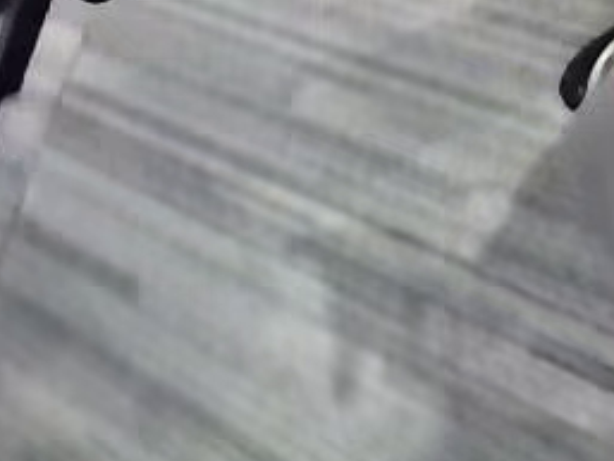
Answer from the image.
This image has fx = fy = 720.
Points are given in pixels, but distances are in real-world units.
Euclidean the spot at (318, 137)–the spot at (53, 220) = 0.276 m
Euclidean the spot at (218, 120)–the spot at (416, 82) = 0.168 m
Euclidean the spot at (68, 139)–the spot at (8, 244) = 0.128 m
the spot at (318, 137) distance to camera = 0.626 m
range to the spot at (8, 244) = 0.707 m
